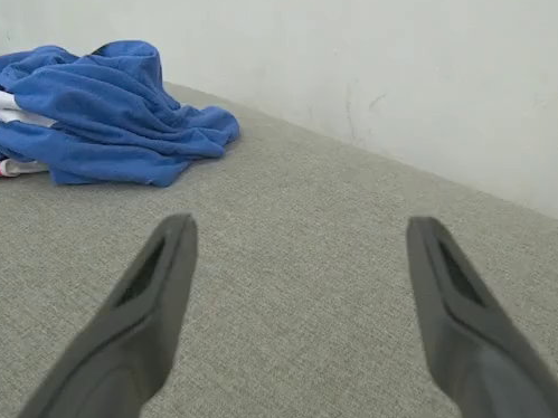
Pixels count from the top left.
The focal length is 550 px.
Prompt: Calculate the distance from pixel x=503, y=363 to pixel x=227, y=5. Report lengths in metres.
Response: 0.709 m or so.

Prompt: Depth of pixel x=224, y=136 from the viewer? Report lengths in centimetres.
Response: About 47.6 cm from the camera.

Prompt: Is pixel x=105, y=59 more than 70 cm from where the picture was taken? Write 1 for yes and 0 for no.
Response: 0

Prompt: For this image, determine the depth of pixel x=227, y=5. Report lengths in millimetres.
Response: Roughly 713 mm from the viewpoint.

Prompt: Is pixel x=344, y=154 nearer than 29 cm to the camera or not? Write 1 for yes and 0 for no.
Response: 0

